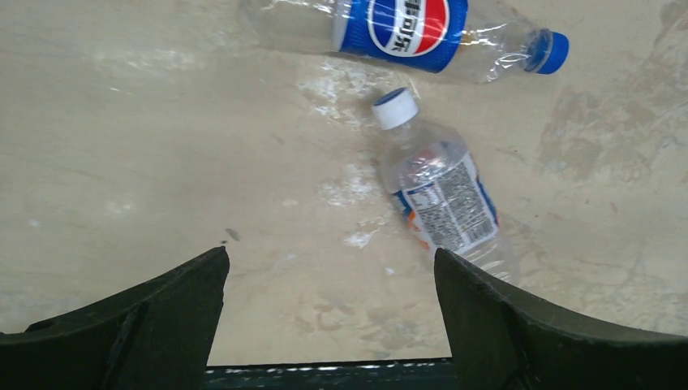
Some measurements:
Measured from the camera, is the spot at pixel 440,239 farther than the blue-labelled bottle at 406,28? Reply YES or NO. YES
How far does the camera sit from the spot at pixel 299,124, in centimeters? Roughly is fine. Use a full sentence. In camera coordinates, the spot at pixel 299,124 has a depth of 28 centimeters.
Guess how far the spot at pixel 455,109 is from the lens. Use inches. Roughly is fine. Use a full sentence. Relative to the camera, the spot at pixel 455,109 sits at a depth of 12 inches.
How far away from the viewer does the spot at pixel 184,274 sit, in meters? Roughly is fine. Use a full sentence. Relative to the camera, the spot at pixel 184,274 sits at a depth of 0.11 meters.
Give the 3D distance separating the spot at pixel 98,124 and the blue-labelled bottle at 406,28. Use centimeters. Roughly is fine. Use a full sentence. The straight-line distance between the spot at pixel 98,124 and the blue-labelled bottle at 406,28 is 23 centimeters.
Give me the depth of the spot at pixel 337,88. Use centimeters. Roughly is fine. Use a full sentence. In this image, the depth of the spot at pixel 337,88 is roughly 28 centimeters.
